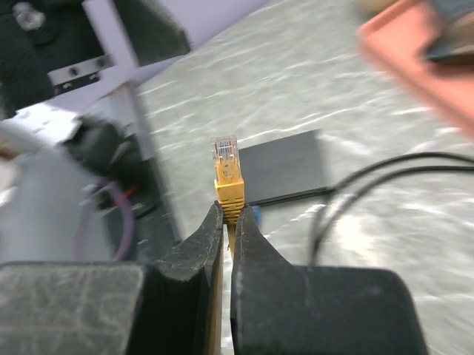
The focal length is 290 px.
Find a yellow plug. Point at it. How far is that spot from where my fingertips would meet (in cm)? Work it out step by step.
Where the fingertips would meet: pixel (232, 212), depth ≈ 14.9 cm
Yellow plug: pixel (229, 181), depth ≈ 13.3 cm
Ahead = object depth - fingertip depth = 13.3 - 14.9 = -1.6 cm
Right of the fingertips ≈ 0.0 cm
Down from the fingertips ≈ -1.6 cm
Distance = sqrt(ahead^2 + right^2 + down^2) = sqrt((-1.6)^2 + 0.0^2 + (-1.6)^2) = 2.3 cm
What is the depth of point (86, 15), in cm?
20.2
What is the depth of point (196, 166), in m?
0.534
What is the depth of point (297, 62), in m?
0.561
